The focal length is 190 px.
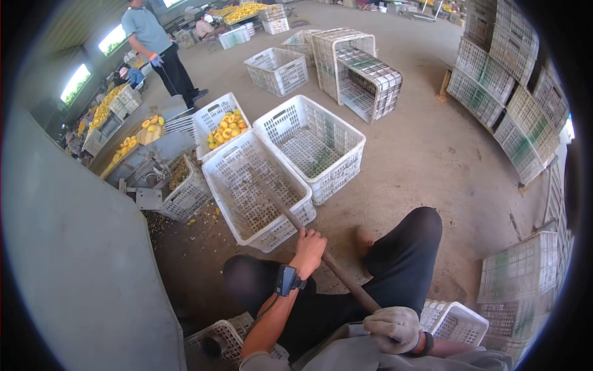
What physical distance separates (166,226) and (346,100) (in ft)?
5.255

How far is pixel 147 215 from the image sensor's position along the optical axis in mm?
1207

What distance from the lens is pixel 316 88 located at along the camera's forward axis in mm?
1434

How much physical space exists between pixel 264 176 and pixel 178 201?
0.544 meters

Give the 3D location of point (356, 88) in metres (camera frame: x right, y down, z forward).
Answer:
(0.533, -0.781, 1.301)

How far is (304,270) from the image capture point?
410mm

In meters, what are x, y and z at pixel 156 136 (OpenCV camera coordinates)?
(-0.772, -0.294, 0.877)

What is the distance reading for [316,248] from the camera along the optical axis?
0.449m

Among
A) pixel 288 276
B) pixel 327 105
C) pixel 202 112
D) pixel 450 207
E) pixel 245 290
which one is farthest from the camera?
pixel 327 105

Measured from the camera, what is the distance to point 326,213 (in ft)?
3.188

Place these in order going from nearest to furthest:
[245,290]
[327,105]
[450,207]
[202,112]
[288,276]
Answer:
[288,276]
[245,290]
[450,207]
[202,112]
[327,105]

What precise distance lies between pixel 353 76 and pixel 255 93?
100.1 cm

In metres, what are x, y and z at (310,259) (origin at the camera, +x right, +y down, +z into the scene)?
(0.050, 0.172, 0.428)

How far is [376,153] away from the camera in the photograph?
1.059m

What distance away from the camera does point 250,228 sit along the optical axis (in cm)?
99.8

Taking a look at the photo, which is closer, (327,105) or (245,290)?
(245,290)

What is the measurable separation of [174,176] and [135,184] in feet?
1.898

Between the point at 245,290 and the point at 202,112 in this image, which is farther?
the point at 202,112

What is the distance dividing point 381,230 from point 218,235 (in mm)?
885

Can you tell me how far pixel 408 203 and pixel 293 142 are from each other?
78.9 centimetres

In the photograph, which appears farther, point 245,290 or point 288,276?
point 245,290

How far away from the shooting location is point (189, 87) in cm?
162.6

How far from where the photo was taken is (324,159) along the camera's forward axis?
1099 millimetres
